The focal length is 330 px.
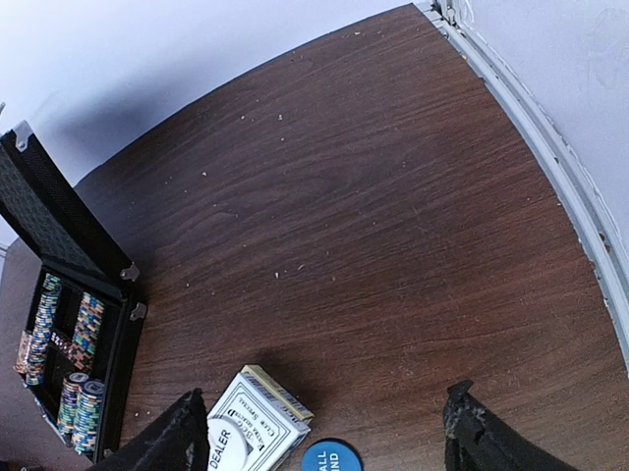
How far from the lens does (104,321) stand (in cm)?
33.2

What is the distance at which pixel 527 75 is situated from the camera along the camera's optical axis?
0.303 meters

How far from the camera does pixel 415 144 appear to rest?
288mm

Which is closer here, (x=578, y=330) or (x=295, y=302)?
(x=578, y=330)

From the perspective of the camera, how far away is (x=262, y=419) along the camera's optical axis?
0.674 ft

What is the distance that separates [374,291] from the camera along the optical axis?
25.3 centimetres

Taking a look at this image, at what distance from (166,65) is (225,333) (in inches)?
14.76

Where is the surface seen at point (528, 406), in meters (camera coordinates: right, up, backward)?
(0.144, -0.120, -0.177)

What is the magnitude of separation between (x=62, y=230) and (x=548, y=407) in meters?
0.434

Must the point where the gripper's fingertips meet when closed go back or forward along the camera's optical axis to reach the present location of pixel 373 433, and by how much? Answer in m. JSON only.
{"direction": "forward", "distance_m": 0.118}

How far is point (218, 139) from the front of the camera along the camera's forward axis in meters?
0.395

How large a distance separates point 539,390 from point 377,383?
0.390ft

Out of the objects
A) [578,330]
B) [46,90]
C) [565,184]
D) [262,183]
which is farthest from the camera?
[46,90]

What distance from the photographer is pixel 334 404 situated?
22.9 centimetres

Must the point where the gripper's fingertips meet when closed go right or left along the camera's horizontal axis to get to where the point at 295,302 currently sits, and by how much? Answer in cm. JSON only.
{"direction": "left", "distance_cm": 2.2}

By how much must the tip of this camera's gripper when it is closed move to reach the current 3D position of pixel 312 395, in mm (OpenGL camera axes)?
(-8, -72, -146)

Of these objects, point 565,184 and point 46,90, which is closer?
point 565,184

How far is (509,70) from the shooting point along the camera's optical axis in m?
0.338

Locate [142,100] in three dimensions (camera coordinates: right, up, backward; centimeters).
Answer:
(-27.5, 20.6, -43.8)

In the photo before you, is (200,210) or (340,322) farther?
(200,210)

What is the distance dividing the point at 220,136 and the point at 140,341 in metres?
0.266

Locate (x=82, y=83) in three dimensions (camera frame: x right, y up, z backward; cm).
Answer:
(-36.0, 22.7, -38.0)

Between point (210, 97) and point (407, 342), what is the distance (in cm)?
41.7

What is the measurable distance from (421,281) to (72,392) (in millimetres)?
402

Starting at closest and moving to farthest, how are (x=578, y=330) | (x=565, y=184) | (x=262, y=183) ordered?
(x=578, y=330), (x=565, y=184), (x=262, y=183)

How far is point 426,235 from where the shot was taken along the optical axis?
254 mm

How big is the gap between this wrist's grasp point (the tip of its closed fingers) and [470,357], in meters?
0.159
